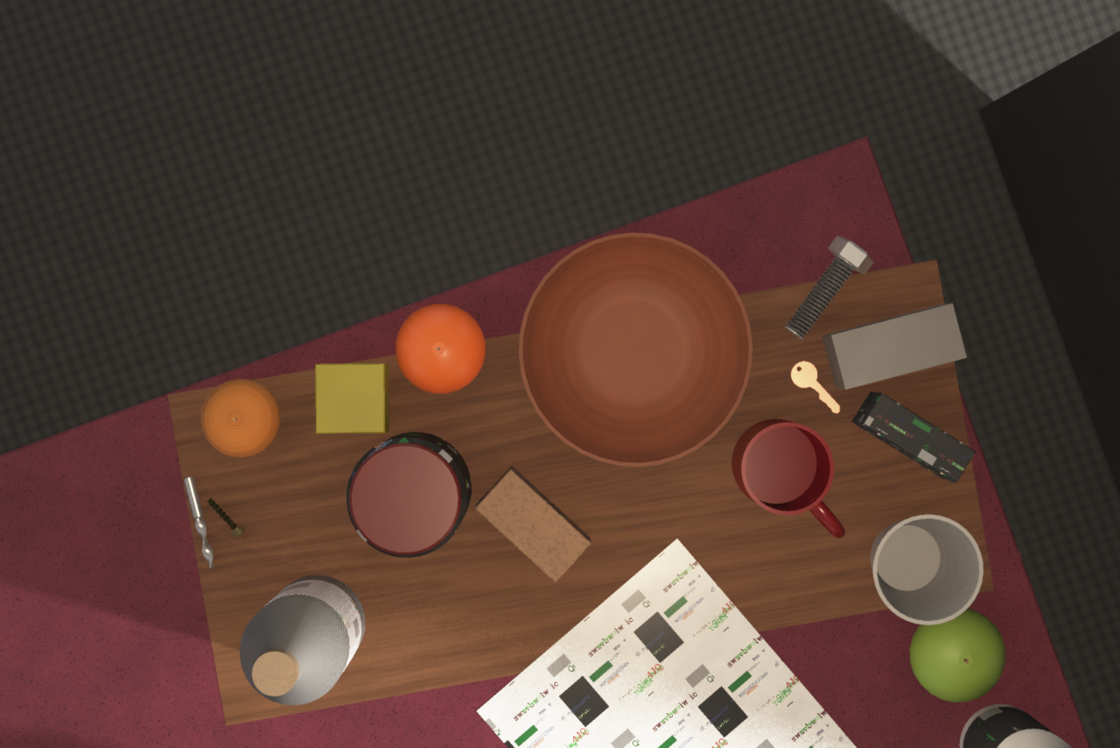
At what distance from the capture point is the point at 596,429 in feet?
6.18

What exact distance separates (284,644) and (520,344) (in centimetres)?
34.0

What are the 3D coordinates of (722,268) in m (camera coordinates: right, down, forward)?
(0.129, -0.084, 1.899)

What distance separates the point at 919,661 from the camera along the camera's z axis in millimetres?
1852

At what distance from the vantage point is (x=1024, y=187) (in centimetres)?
246.0

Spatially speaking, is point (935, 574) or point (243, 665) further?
point (935, 574)

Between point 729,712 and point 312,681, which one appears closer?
point 312,681

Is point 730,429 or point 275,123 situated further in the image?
point 275,123

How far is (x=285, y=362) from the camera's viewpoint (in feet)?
6.22

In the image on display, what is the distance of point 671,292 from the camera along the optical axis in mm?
1891

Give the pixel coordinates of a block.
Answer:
(894, 346)

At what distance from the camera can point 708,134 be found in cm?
254.0

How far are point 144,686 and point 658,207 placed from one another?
2.898 feet

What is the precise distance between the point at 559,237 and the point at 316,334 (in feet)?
0.91

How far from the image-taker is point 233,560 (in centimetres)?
189.8

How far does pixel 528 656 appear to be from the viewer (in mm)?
1900

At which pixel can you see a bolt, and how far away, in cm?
(829,284), 187.8 cm

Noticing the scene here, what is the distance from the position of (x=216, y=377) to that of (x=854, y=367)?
502 mm

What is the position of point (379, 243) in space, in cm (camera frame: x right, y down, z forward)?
(-19.2, -13.9, 253.9)
